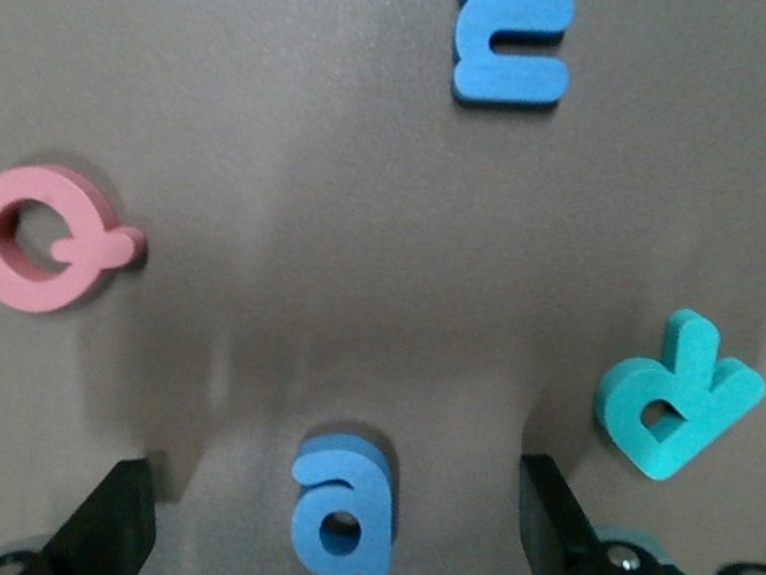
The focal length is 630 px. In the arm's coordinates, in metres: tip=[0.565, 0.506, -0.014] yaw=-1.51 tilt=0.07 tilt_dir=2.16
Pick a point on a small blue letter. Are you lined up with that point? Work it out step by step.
Small blue letter: pixel (345, 506)
Going straight down, the gripper lands at: (337, 466)
Offset right in the picture ≈ 0.005 m
Offset up in the picture ≈ 0.004 m
Picture right, in the arm's axes = (cos(yaw), sin(yaw)) = (cos(-1.51), sin(-1.51)) = (0.061, -0.998)
Picture up, in the arm's axes = (-sin(yaw), cos(yaw)) = (0.998, 0.061)
Move = offset right × picture right + offset up × picture up = 0.005 × (0.061, -0.998) + 0.004 × (0.998, 0.061) = (0.004, -0.005) m
Goal = tip + move = (0.565, 0.506) + (0.004, -0.005) = (0.569, 0.501) m
Length of the move = √(0.004² + (-0.005)²) = 0.006 m
Lined up (within 0.02 m)? 0.006 < 0.02, so yes
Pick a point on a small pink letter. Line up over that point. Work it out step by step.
Small pink letter: pixel (102, 245)
Going straight down, the gripper lands at: (337, 466)
Offset right in the picture ≈ -0.047 m
Offset up in the picture ≈ 0.062 m
Picture right, in the arm's axes = (cos(yaw), sin(yaw)) = (cos(-1.51), sin(-1.51)) = (0.061, -0.998)
Picture up, in the arm's axes = (-sin(yaw), cos(yaw)) = (0.998, 0.061)
Move = offset right × picture right + offset up × picture up = -0.047 × (0.061, -0.998) + 0.062 × (0.998, 0.061) = (0.059, 0.051) m
Goal = tip + move = (0.565, 0.506) + (0.059, 0.051) = (0.624, 0.557) m
Length of the move = √(0.059² + 0.051²) = 0.078 m
Lined up already (within 0.02 m)? 0.078 ≥ 0.02, so no
